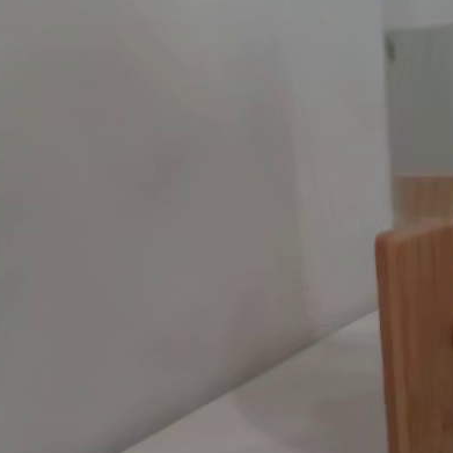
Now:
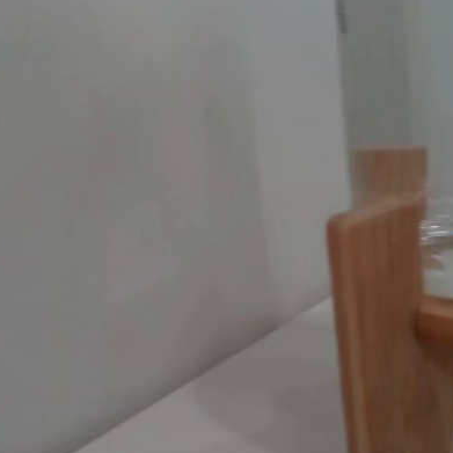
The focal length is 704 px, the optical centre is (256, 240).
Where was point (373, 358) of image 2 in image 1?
[415, 364]
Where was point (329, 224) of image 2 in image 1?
[377, 240]
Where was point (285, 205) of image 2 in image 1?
[322, 228]
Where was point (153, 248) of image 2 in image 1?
[202, 264]
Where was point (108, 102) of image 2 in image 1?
[168, 129]
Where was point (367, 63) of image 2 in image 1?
[413, 99]
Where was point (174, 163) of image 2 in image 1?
[223, 186]
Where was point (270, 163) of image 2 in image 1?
[310, 189]
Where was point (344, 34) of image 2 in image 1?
[392, 73]
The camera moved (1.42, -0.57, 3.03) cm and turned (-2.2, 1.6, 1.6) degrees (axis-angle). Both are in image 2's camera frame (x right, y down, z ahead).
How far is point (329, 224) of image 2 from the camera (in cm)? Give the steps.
Match in image 1: (377, 240)
Lens distortion: small
Without the rotation = (377, 240) rotated by (2.2, -1.6, -1.6) degrees = (357, 210)
Shift in x = 357 - 329 = 28 px
Pixels from centre = 357 - 256 = 101 px
Depth = (focal length * move right - pixels from centre * move ahead) / shift = (704 * 1.42 - 101 * 3.03) / 28 = (999.68 - 306.03) / 28 = 693.65 / 28 = 24.8 cm
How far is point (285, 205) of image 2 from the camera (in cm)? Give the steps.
Match in image 1: (322, 228)
Lens distortion: small
Without the rotation = (322, 228) rotated by (2.2, -1.6, -1.6) degrees = (302, 199)
Shift in x = 302 - 285 = 17 px
Pixels from centre = 302 - 256 = 46 px
Depth = (focal length * move right - pixels from centre * move ahead) / shift = (704 * 1.42 - 46 * 3.03) / 17 = (999.68 - 139.38) / 17 = 860.3 / 17 = 50.6 cm
